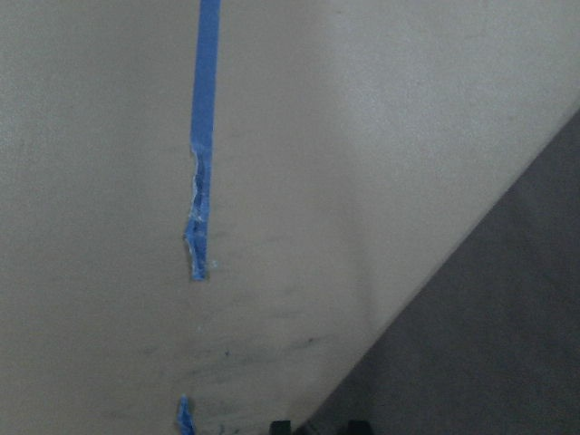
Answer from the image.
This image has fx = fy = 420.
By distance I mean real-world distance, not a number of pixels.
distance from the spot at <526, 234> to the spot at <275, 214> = 104 mm.
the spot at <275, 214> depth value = 178 mm.
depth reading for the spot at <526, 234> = 174 mm.
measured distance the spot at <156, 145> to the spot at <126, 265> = 54 mm.
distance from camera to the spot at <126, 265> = 173 mm.
